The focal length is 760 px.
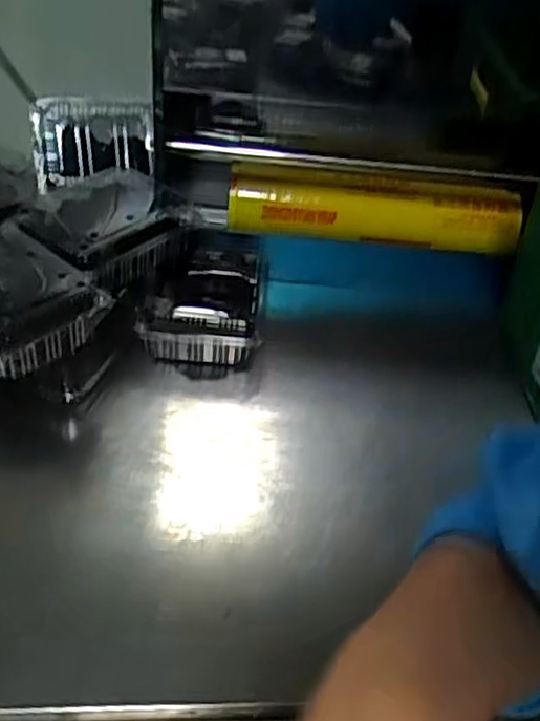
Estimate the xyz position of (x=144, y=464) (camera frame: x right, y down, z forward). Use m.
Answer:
(-0.112, 0.093, 0.673)

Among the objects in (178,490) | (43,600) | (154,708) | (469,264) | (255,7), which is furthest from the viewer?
(255,7)

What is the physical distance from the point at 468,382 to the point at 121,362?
14.85 inches

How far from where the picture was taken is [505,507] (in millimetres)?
324

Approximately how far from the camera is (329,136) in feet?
3.779

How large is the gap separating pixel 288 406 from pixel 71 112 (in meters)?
0.564

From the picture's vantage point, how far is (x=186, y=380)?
0.779m

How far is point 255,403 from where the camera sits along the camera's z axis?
2.489ft

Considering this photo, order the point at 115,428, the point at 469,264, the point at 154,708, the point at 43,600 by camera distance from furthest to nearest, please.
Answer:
the point at 469,264
the point at 115,428
the point at 43,600
the point at 154,708

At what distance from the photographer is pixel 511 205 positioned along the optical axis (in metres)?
0.994

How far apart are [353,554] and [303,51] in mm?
1077

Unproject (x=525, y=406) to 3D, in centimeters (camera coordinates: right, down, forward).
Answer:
(26.9, 4.9, 78.7)

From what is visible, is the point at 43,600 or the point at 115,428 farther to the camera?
the point at 115,428

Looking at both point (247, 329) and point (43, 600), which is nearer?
point (43, 600)

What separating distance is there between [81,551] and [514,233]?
0.683 meters

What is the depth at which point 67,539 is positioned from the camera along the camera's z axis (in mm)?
620

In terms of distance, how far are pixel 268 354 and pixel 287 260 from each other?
17.6 cm

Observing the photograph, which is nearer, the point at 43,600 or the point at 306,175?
the point at 43,600

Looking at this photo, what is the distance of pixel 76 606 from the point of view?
58.6cm

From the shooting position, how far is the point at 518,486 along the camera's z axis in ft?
1.082

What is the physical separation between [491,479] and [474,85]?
911 mm

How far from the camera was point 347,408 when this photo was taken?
2.581 feet

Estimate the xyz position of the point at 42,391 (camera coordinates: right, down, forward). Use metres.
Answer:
(-0.212, 0.030, 0.714)
